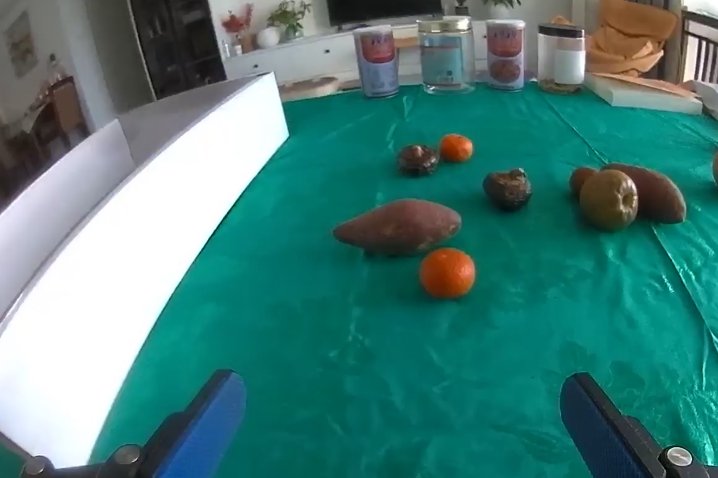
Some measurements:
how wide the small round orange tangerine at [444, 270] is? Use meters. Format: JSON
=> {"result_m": 0.034}
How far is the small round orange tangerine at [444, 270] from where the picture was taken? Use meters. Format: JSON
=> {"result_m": 0.229}
